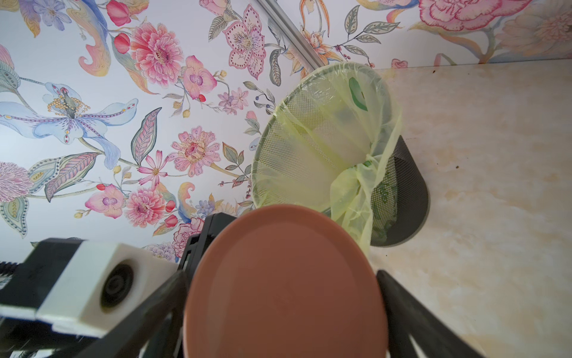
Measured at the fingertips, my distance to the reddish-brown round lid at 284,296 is 0.019 m.
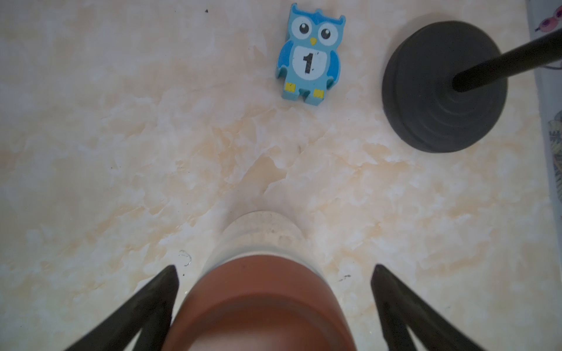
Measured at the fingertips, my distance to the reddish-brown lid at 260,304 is 0.026 m.
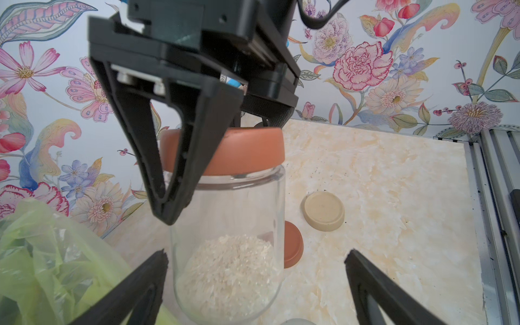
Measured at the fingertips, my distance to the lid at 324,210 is 0.328 m.
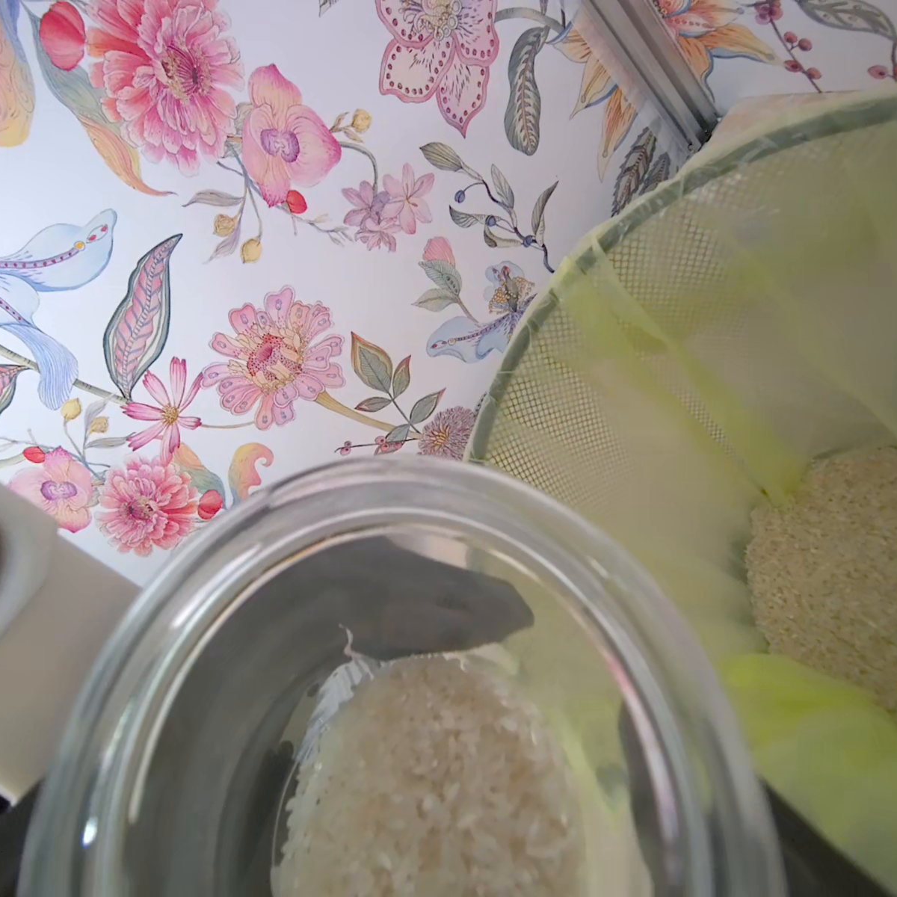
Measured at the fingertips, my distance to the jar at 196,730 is 0.038 m.
